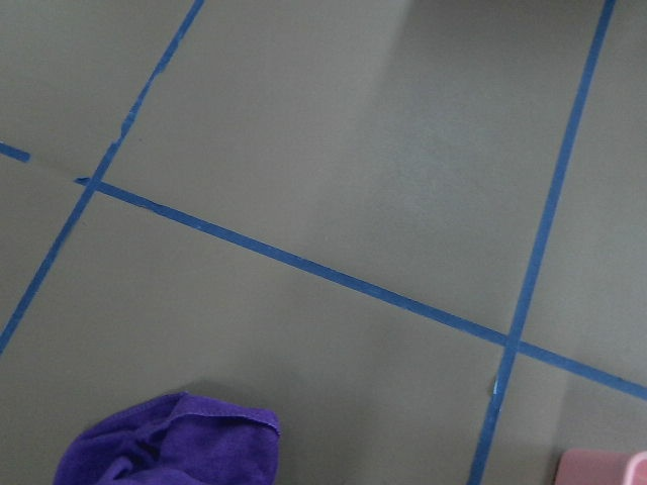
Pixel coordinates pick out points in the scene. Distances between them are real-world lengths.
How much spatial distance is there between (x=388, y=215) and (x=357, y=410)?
0.170 m

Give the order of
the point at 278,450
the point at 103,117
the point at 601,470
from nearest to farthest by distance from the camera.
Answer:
the point at 601,470
the point at 278,450
the point at 103,117

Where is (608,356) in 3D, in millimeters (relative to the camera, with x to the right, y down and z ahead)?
(234, 95, 385)

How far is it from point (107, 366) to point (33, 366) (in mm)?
64

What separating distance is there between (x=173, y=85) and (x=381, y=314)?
0.307 m

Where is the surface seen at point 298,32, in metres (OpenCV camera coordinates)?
(-0.027, -0.217, 0.486)

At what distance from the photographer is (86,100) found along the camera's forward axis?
1.538 ft

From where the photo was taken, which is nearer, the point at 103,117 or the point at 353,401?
the point at 353,401

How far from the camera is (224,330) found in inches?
15.72

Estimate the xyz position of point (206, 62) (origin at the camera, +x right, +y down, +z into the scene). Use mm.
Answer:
(-121, -184, 479)

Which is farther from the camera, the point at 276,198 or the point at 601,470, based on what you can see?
the point at 276,198

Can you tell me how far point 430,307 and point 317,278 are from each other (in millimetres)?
100

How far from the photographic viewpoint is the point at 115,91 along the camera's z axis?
47.1 centimetres

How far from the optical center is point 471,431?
371 mm

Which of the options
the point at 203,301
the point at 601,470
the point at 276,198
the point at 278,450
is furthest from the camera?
the point at 276,198

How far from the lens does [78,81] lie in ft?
1.560

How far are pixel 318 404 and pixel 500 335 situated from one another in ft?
0.531

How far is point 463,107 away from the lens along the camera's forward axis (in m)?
0.455

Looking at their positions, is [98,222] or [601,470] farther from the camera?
[98,222]

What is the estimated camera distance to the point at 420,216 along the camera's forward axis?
425mm

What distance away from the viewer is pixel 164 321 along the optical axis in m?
0.403

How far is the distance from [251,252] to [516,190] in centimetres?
24.8

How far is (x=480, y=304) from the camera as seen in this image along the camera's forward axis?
1.313ft
